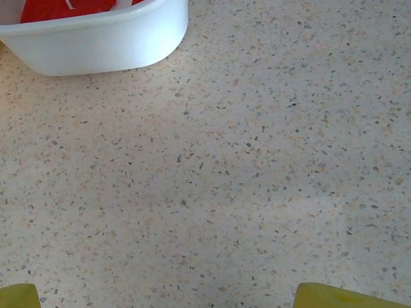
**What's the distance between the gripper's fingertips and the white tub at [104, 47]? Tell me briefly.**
Measured from the fingertips, the white tub at [104, 47] is 18.0 centimetres away.

